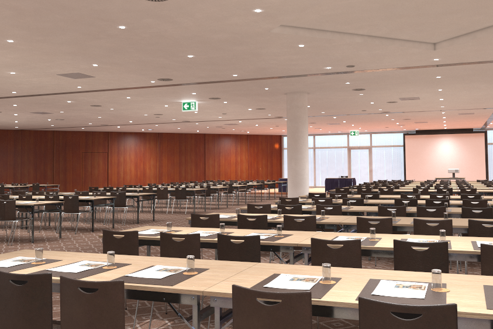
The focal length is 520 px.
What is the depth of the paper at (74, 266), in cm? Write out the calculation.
Opposite edges: (48, 270), (107, 263)
Physical size ≈ 44.0 cm
Apparent size = sqrt((107 - 48)^2 + (270 - 263)^2) = 59 px
Distance = focal length * physical size / apparent size = 520 * 44.0 / 59 = 387.8 cm
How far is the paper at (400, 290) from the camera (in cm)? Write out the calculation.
Opposite edges: (375, 287), (426, 291)
Physical size ≈ 29.6 cm
Apparent size = sqrt((426 - 375)^2 + (291 - 287)^2) = 51 px
Distance = focal length * physical size / apparent size = 520 * 29.6 / 51 = 301.8 cm
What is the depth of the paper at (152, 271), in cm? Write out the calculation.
Opposite edges: (125, 275), (186, 268)
Physical size ≈ 42.6 cm
Apparent size = sqrt((186 - 125)^2 + (275 - 268)^2) = 61 px
Distance = focal length * physical size / apparent size = 520 * 42.6 / 61 = 363.1 cm
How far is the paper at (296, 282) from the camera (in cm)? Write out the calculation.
Opposite edges: (263, 285), (321, 277)
Physical size ≈ 37.0 cm
Apparent size = sqrt((321 - 263)^2 + (285 - 277)^2) = 59 px
Distance = focal length * physical size / apparent size = 520 * 37.0 / 59 = 326.1 cm
